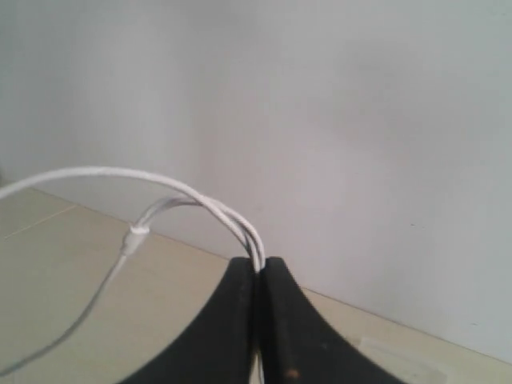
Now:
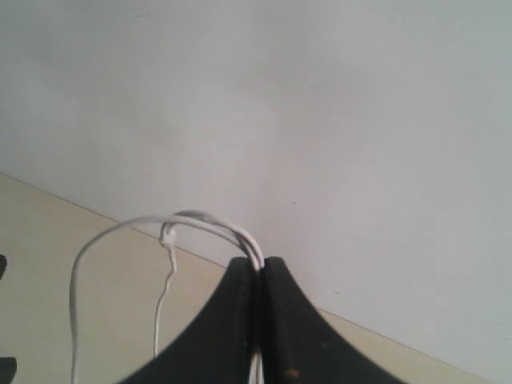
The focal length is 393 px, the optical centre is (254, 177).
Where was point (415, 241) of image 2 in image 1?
out of view
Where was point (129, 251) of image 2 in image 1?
hidden
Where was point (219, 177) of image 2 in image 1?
[329, 203]
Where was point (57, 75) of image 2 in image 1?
[176, 128]
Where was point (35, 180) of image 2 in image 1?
[161, 227]
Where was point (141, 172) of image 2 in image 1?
[252, 208]
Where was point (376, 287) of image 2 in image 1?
out of view
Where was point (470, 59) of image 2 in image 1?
out of view
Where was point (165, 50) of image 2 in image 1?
[268, 87]
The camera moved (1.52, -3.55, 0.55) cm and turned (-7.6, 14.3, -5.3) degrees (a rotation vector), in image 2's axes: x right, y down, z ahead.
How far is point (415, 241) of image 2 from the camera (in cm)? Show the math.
Same point in image 1: out of view, so can't triangulate
Depth ≈ 50.0 cm
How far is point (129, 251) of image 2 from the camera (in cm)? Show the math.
Same point in image 1: hidden, so can't triangulate
Depth ≈ 67.6 cm
